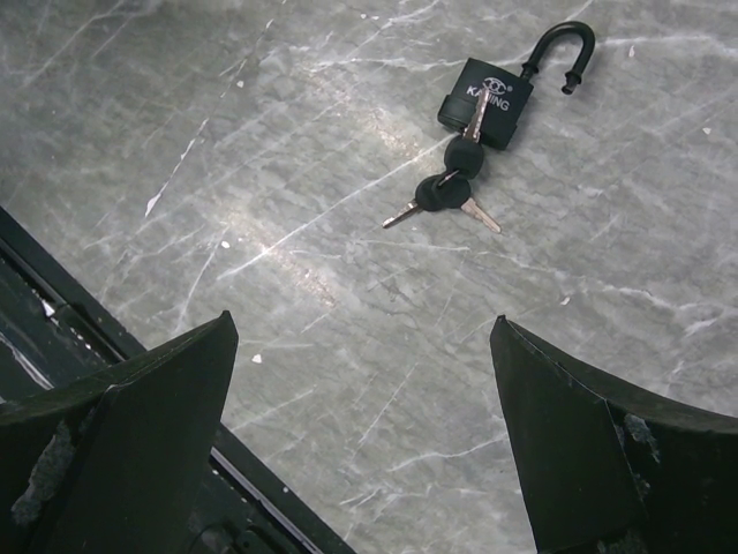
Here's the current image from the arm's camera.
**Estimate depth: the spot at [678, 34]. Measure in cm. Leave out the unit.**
31.6

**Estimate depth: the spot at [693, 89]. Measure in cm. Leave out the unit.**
31.6

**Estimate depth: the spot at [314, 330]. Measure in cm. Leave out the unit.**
39.2

